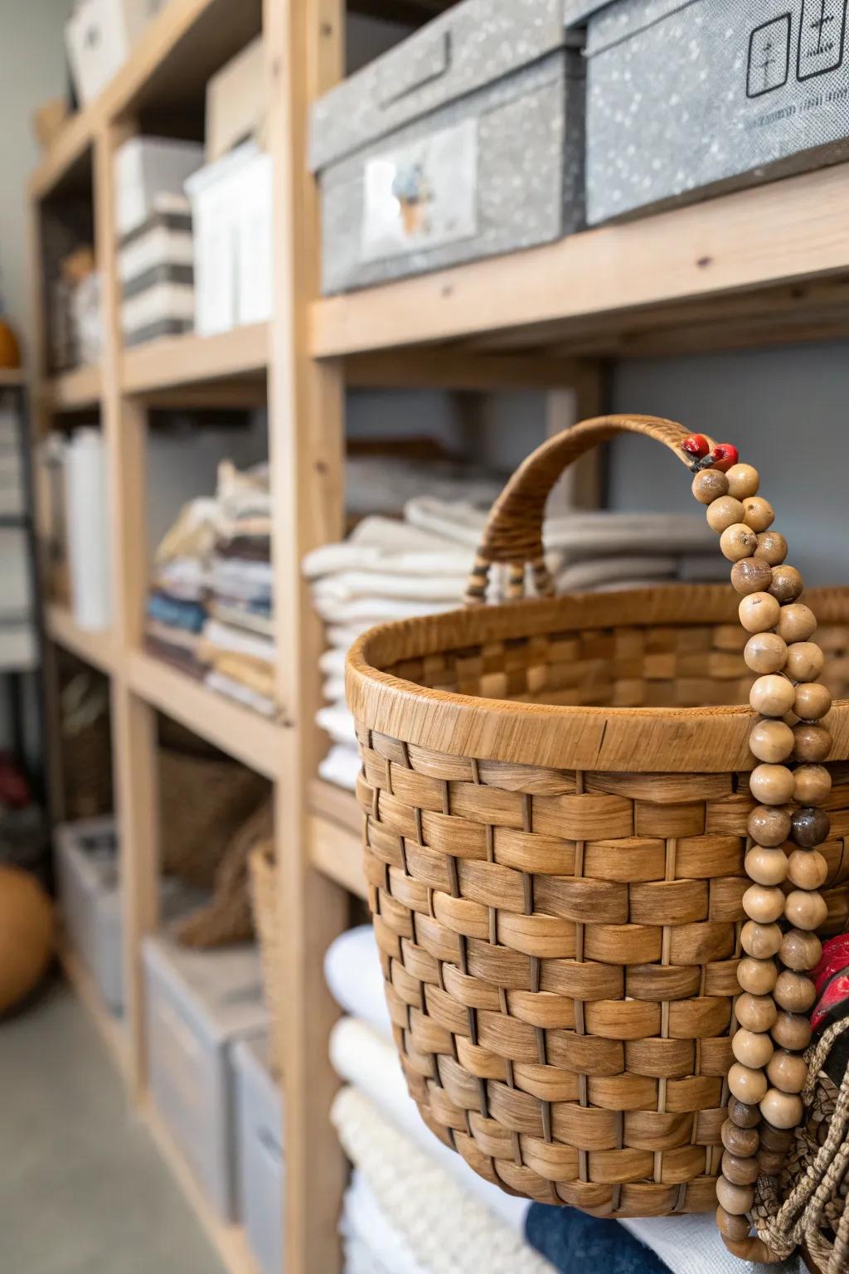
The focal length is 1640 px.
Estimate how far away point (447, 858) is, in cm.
75.7
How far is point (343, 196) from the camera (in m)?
1.08
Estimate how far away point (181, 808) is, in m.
1.73
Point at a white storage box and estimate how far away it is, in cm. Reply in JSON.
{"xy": [201, 1052], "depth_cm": 145.0}
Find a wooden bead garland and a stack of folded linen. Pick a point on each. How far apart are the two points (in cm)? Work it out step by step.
Wooden bead garland: at (774, 850), depth ≈ 71.4 cm
Stack of folded linen: at (444, 568), depth ≈ 103.5 cm
Offset across the image ≈ 19.5 cm
Depth offset = 103.5 - 71.4 = 32.1 cm
Total distance = √(offset across the image² + depth offset²) = √(19.5² + 32.1²) = 37.6 cm
